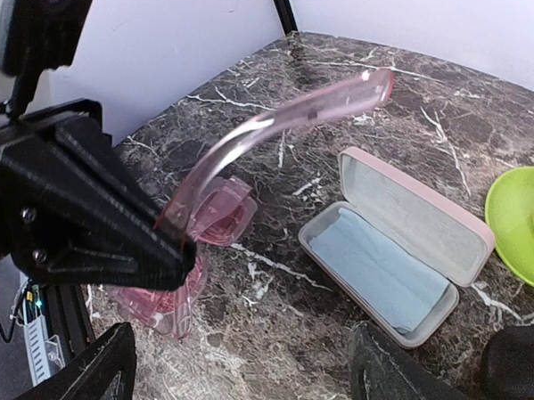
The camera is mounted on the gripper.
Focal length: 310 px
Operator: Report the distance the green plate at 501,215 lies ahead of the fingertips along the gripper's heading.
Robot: Around 13.3 centimeters forward.
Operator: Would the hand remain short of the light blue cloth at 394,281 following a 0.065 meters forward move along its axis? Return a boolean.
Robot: true
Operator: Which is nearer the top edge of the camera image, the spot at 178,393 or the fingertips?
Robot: The fingertips are closer to the top edge than the spot at 178,393.
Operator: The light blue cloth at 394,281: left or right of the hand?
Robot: Right, judging by the image.
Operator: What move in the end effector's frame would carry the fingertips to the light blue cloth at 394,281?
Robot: Move the gripper 13.8 centimeters right, 9.4 centimeters down and 12.0 centimeters forward.
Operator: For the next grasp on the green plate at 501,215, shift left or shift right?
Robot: Going by the photo, right.
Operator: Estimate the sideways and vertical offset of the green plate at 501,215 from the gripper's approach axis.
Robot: The sideways and vertical offset from the gripper's axis to the green plate at 501,215 is 26.2 centimeters right and 3.7 centimeters down.
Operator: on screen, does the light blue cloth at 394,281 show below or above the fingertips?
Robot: In the camera image, the light blue cloth at 394,281 is above the fingertips.
